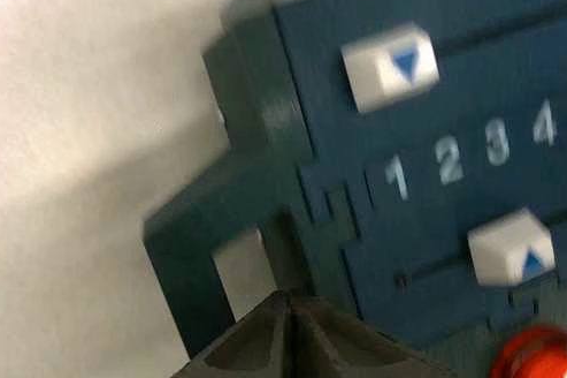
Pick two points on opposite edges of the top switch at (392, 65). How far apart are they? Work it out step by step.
True span ≈ 1.9 cm
Edge pixels: (350, 80), (434, 52)
Apparent span = √((434 - 350)² + (80 - 52)²) = 89 px
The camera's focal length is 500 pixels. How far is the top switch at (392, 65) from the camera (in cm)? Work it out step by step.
Distance from the camera = focal length · true span / apparent span = 500 · 1.9 / 89 = 10.7 cm
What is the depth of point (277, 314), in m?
0.118
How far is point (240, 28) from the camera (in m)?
0.118
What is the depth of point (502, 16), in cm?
13.0
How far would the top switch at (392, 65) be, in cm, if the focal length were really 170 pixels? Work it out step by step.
Distance from the camera = focal length · true span / apparent span = 170 · 1.9 / 89 = 3.6 cm
